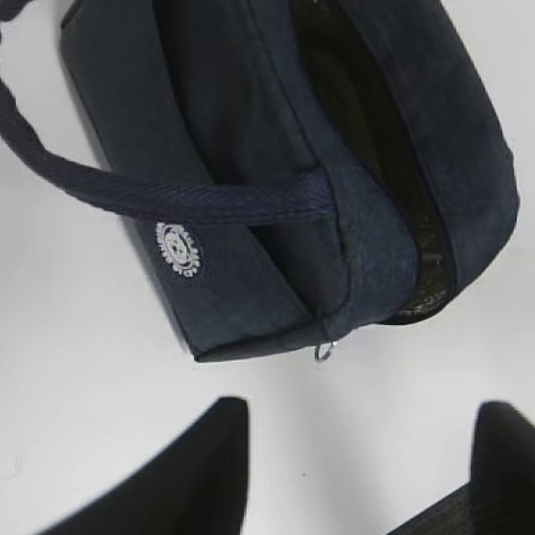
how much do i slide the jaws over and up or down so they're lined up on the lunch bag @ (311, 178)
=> Left 1 inch, up 1 inch
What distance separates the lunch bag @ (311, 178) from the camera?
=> 10 inches
